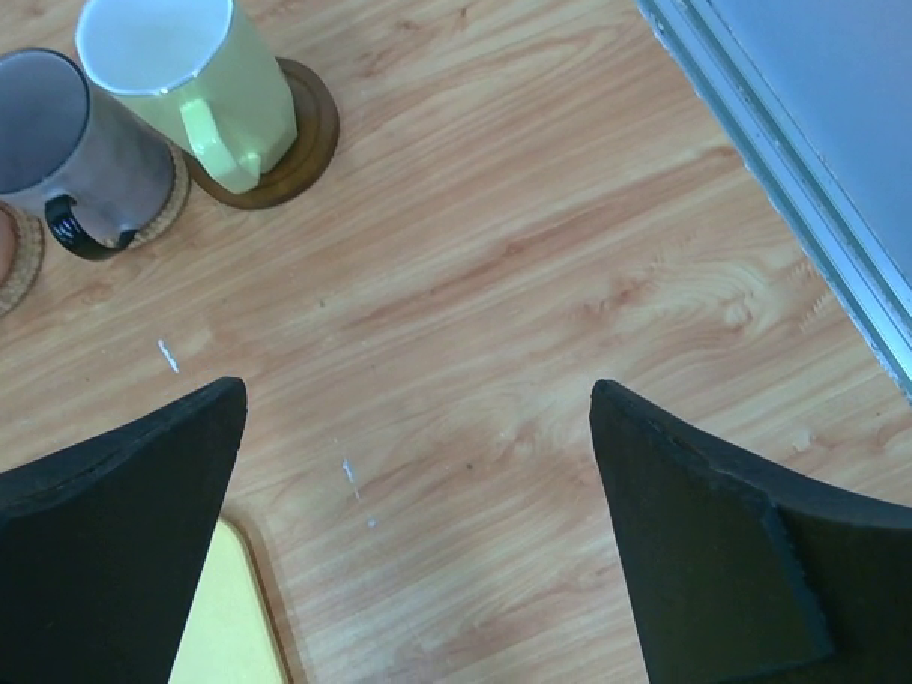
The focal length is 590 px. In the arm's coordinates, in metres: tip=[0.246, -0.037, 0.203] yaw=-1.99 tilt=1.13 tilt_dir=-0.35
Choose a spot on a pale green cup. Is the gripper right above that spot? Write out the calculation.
Pale green cup: at (166, 38)
Where the gripper would land: (480, 437)
Error right in the picture: about -0.149 m
Error up in the picture: about 0.196 m
Picture right, in the arm's axes = (cos(yaw), sin(yaw)) = (cos(-1.99), sin(-1.99)) = (-0.407, -0.913)
Picture up, in the arm's axes = (-sin(yaw), cos(yaw)) = (0.913, -0.407)
Move = error right * picture right + error up * picture up = -0.149 * (-0.407, -0.913) + 0.196 * (0.913, -0.407) = (0.240, 0.056) m
Goal = tip + move = (0.246, -0.037) + (0.240, 0.056) = (0.486, 0.019) m
Distance to move = sqrt(0.240^2 + 0.056^2) = 0.246 m
Lined up (within 0.02 m)? 0.246 >= 0.02, so no
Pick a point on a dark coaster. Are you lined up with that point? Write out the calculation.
Dark coaster: at (310, 157)
Where the gripper would land: (480, 437)
Error right in the picture: about -0.107 m
Error up in the picture: about 0.180 m
Picture right, in the arm's axes = (cos(yaw), sin(yaw)) = (cos(-1.99), sin(-1.99)) = (-0.407, -0.913)
Picture up, in the arm's axes = (-sin(yaw), cos(yaw)) = (0.913, -0.407)
Move = error right * picture right + error up * picture up = -0.107 * (-0.407, -0.913) + 0.180 * (0.913, -0.407) = (0.208, 0.024) m
Goal = tip + move = (0.246, -0.037) + (0.208, 0.024) = (0.454, -0.013) m
Distance to move = sqrt(0.208^2 + 0.024^2) = 0.209 m
Lined up (within 0.02 m)? 0.209 >= 0.02, so no
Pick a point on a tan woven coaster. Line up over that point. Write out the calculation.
Tan woven coaster: at (2, 301)
Where the gripper would land: (480, 437)
Error right in the picture: about -0.330 m
Error up in the picture: about 0.095 m
Picture right, in the arm's axes = (cos(yaw), sin(yaw)) = (cos(-1.99), sin(-1.99)) = (-0.407, -0.913)
Picture up, in the arm's axes = (-sin(yaw), cos(yaw)) = (0.913, -0.407)
Move = error right * picture right + error up * picture up = -0.330 * (-0.407, -0.913) + 0.095 * (0.913, -0.407) = (0.221, 0.263) m
Goal = tip + move = (0.246, -0.037) + (0.221, 0.263) = (0.467, 0.226) m
Distance to move = sqrt(0.221^2 + 0.263^2) = 0.344 m
Lined up before the move (within 0.02 m)? 0.344 >= 0.02, so no
